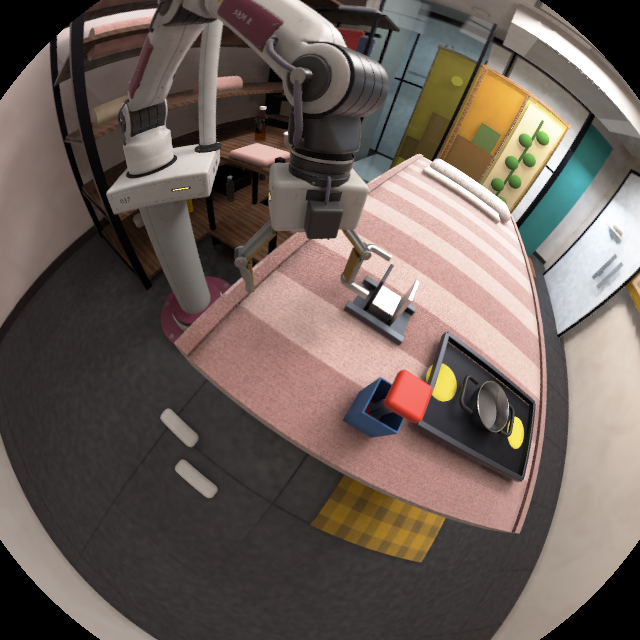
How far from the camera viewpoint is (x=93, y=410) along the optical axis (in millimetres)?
773

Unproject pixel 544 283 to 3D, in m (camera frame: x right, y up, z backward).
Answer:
(3.682, 0.599, -2.543)

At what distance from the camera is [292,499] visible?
0.836 m

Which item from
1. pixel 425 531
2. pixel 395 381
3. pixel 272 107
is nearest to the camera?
pixel 395 381

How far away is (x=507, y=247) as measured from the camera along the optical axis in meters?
0.883

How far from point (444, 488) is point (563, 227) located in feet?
16.244

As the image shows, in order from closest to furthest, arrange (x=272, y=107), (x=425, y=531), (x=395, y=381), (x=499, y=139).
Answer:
1. (x=395, y=381)
2. (x=425, y=531)
3. (x=499, y=139)
4. (x=272, y=107)

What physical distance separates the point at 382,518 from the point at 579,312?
3283 mm

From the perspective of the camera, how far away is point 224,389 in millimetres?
345

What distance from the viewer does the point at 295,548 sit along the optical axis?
0.701 metres

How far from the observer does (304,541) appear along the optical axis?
72.8 centimetres

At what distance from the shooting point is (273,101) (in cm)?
193.6

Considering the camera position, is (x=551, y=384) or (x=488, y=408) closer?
(x=488, y=408)

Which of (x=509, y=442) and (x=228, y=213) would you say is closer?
(x=509, y=442)

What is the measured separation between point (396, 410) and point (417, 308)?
33.8 centimetres

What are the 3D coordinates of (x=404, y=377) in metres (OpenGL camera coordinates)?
(0.097, -0.066, -0.250)

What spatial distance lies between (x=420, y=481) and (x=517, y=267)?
1040 mm

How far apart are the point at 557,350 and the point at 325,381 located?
324.0 centimetres

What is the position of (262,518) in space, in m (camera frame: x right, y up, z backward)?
(-0.258, -0.889, -0.760)

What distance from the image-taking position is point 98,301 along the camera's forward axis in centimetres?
107.7

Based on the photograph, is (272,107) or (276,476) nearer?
(276,476)

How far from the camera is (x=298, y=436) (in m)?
0.331

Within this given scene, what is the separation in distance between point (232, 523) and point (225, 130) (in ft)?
9.311
